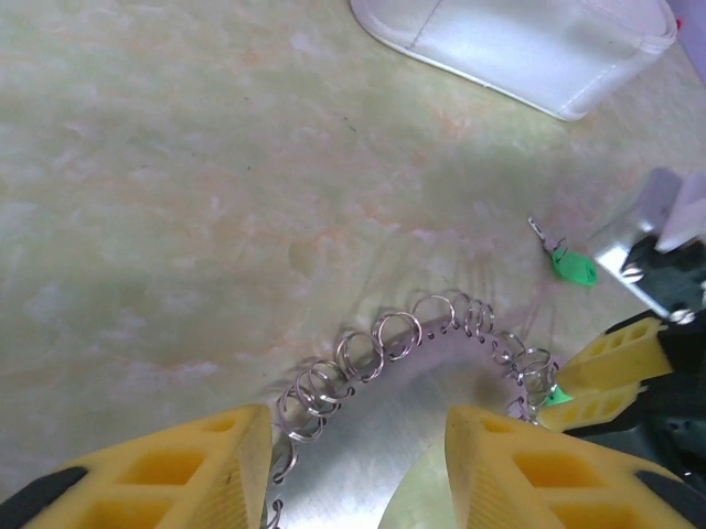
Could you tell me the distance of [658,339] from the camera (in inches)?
7.35

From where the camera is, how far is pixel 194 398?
178 mm

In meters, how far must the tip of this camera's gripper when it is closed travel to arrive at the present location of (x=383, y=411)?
0.12

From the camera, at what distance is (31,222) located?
0.578ft

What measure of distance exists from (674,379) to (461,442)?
11.9 cm

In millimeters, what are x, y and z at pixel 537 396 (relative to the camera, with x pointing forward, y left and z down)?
(256, -110, 78)

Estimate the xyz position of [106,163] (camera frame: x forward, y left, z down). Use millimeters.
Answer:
(199, 114, -46)

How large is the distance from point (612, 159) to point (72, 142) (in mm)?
435

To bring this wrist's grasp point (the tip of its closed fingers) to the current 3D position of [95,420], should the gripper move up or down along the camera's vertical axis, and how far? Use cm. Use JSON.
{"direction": "down", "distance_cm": 2.9}

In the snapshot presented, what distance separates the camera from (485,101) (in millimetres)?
353

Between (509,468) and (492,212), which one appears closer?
(509,468)

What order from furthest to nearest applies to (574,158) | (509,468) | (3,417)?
(574,158), (3,417), (509,468)

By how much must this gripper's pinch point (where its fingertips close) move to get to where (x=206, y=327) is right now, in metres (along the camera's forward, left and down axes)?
(0.095, 0.065, -0.002)

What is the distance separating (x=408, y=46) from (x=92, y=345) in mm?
287

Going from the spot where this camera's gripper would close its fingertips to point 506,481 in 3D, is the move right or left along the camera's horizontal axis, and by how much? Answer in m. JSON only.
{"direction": "right", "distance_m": 0.021}

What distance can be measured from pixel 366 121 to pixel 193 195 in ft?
0.42

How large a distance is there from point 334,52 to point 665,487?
0.30m

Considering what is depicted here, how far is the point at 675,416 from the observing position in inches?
5.72

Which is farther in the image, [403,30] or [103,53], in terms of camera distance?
[403,30]

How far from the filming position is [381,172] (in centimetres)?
27.2

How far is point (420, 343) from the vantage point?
236 millimetres

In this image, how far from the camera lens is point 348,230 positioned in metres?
0.24

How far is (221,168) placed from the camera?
0.22 meters

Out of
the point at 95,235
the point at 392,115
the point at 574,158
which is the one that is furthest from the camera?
the point at 574,158

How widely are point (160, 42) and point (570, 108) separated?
33.0cm

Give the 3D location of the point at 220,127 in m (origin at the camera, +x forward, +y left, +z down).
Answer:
(0.233, 0.072, -0.074)

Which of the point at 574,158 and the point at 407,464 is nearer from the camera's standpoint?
the point at 407,464
